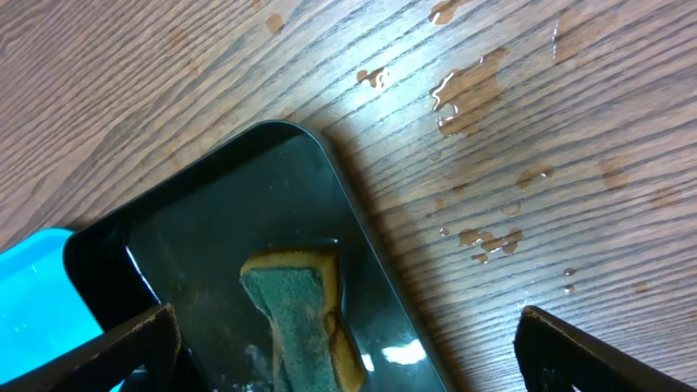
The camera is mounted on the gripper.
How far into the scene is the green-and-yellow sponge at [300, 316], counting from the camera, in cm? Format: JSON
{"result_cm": 19.4}
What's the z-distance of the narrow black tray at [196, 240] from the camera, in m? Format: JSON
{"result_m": 0.231}
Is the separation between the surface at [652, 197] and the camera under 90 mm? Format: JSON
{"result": false}
